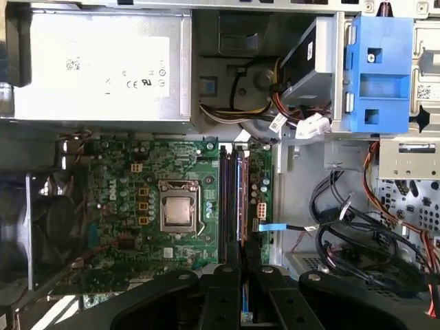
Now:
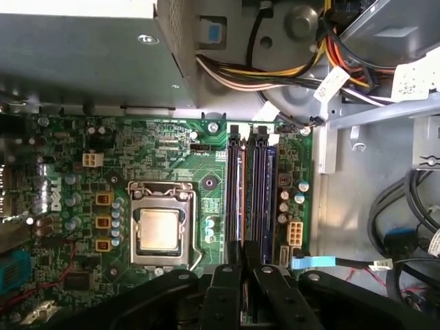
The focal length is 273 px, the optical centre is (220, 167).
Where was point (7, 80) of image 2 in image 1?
[102, 128]
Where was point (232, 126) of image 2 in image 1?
[221, 146]
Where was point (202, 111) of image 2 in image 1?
[203, 136]
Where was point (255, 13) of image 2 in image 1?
[235, 74]
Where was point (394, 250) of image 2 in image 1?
[323, 220]
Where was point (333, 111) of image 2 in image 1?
[284, 134]
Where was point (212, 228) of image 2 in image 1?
[210, 208]
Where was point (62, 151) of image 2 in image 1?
[116, 162]
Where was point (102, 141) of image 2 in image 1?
[142, 156]
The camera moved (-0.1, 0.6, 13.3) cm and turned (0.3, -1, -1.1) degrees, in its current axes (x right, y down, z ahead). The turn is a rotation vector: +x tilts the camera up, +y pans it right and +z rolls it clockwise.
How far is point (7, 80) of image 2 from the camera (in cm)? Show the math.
Same point in image 1: (102, 128)
Lens distortion: small
With the camera's turn undone = (102, 128) rotated by (-0.3, 1, 1.1) degrees = (108, 128)
Shift in x = 108 - 7 = 101 px
Pixels from centre = 108 - 220 = -112 px
Depth = (focal length × move right - pixels from centre × move ahead) / shift = (273 × (-0.1) - (-112) × 13.3) / 101 = (-27.3 - (-1489.6)) / 101 = 1462.3 / 101 = 14.5 cm
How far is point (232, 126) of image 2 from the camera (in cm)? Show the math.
Same point in image 1: (221, 146)
Lens distortion: small
With the camera's turn undone = (221, 146) rotated by (-0.3, 1, 1.1) degrees = (226, 148)
Shift in y = 148 - 126 = 22 px
Pixels from centre = 148 - 167 = -19 px
Depth = (focal length × move down - pixels from centre × move ahead) / shift = (273 × 0.6 - (-19) × 13.3) / 22 = (163.8 - (-252.7)) / 22 = 416.5 / 22 = 18.9 cm
